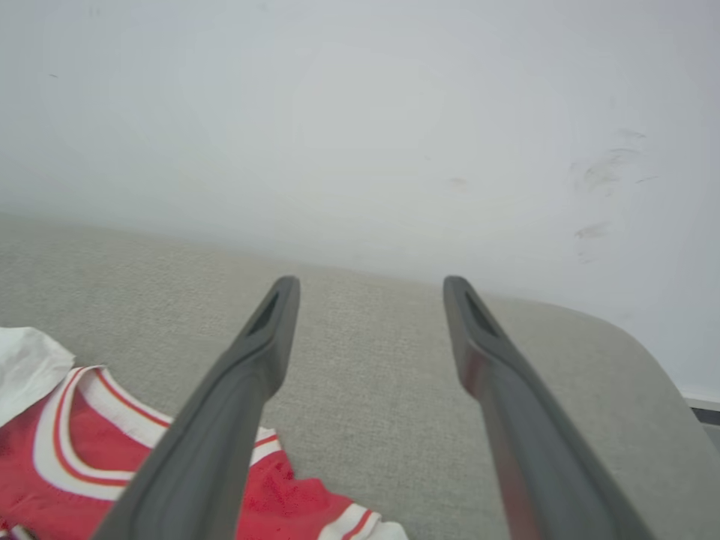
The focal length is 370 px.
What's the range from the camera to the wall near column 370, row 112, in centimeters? 50.6cm
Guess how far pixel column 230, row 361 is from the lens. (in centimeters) 8.0cm
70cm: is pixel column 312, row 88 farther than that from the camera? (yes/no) no
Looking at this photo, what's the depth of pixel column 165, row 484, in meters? 0.056m
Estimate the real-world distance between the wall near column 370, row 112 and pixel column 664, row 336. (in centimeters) 61.4cm
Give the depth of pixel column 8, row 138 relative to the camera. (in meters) 0.635m
